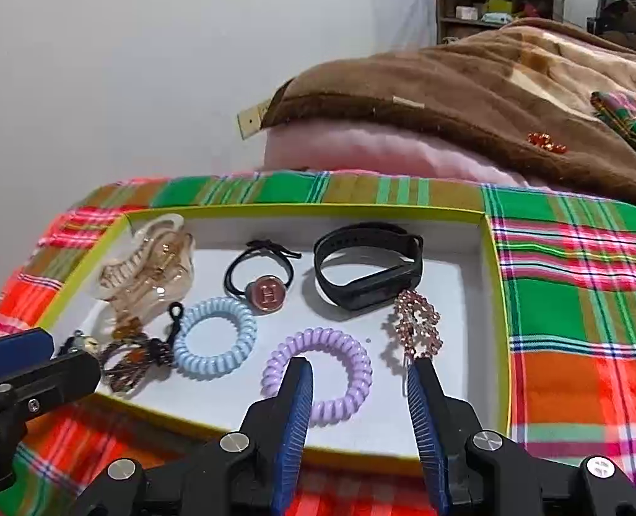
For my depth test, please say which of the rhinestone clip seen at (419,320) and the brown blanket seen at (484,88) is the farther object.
the brown blanket
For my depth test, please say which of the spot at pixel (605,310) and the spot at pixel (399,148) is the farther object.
the spot at pixel (399,148)
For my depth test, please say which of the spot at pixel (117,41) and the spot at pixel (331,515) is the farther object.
the spot at pixel (117,41)
